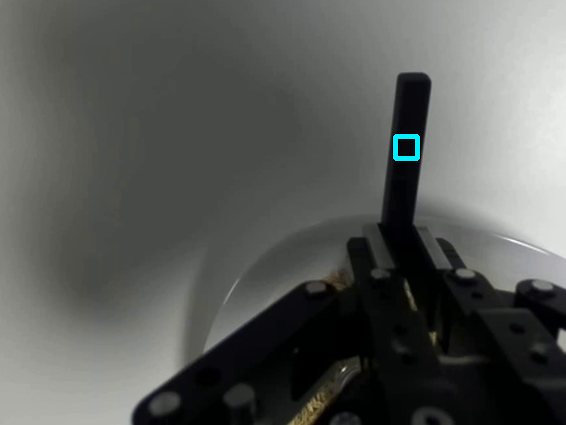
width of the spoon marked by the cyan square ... 11mm.
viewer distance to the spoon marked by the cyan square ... 156mm.
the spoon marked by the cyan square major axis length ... 55mm.
